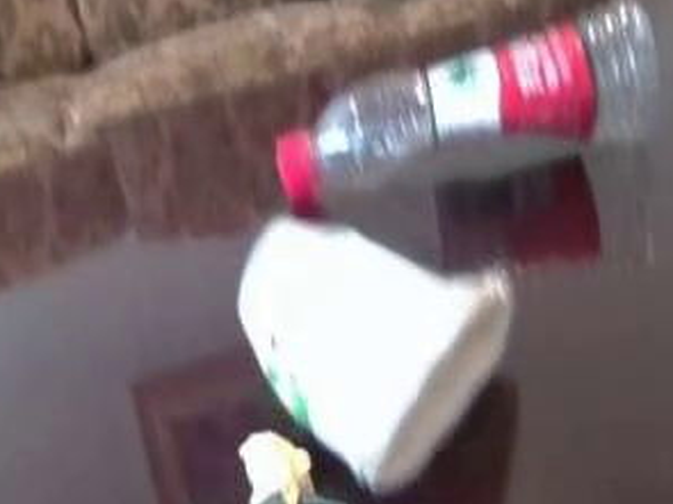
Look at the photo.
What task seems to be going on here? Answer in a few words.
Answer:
Possibly clearing items off a table
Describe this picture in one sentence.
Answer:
A blurry view of a clear plastic bottle with a red cap and a white cup-like container, both lying on their sides on a dark shiny surface, with brown patterned upholstery behind them and a small pale object at the bottom edge.
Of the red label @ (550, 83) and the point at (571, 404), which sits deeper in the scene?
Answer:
red label @ (550, 83)
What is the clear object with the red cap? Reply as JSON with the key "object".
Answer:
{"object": "plastic bottle"}
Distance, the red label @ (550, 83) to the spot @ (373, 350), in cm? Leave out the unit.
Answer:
23.2
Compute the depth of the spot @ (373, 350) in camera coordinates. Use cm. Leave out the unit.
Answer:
28.0
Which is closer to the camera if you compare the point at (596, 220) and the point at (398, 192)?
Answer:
point at (596, 220)
